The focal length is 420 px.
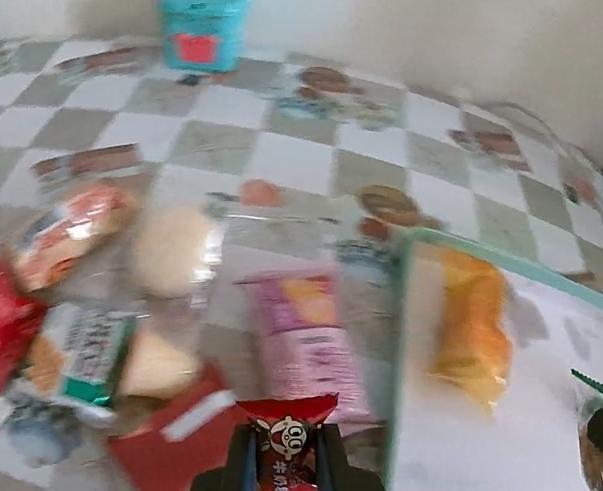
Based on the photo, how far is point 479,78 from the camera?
44.3 cm

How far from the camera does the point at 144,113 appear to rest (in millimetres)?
354

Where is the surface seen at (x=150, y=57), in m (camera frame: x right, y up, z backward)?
(-0.160, 0.216, -0.412)

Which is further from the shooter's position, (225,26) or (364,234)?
(225,26)

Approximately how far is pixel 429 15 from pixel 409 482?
0.439 meters

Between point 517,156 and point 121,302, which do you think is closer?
point 121,302

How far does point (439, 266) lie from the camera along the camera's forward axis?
0.299 m

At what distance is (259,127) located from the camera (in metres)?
0.363

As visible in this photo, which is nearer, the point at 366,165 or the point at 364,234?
the point at 364,234

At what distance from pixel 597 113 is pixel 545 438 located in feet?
1.391

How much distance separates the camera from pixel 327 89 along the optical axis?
0.418m

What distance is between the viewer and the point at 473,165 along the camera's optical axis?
1.302 ft

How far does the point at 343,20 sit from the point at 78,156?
0.304 m

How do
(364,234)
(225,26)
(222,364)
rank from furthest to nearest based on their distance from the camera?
(225,26)
(364,234)
(222,364)

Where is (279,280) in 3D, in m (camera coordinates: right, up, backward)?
(-0.013, -0.020, -0.242)

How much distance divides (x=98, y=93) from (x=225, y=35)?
5.27 inches

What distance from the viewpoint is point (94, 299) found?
234mm

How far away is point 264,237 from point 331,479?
221 millimetres

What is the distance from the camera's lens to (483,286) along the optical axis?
248 mm

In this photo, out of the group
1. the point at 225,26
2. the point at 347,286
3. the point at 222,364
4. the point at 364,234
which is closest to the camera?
the point at 222,364

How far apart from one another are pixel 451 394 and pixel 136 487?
0.655 ft

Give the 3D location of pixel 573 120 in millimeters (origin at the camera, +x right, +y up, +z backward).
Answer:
(351, 182, -451)

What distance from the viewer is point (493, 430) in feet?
0.793
